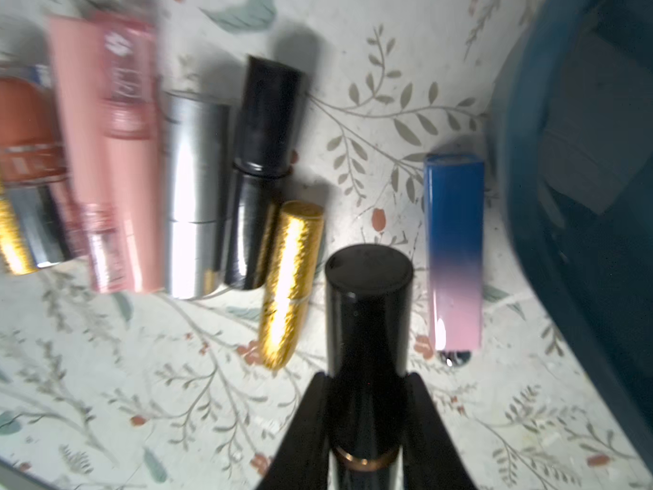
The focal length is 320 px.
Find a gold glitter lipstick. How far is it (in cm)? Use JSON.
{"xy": [301, 220], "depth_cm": 12.0}
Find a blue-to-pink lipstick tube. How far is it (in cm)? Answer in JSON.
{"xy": [453, 173], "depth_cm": 10.5}
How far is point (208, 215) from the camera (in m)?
0.123
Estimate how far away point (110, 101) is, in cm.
11.6
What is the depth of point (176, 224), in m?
0.121
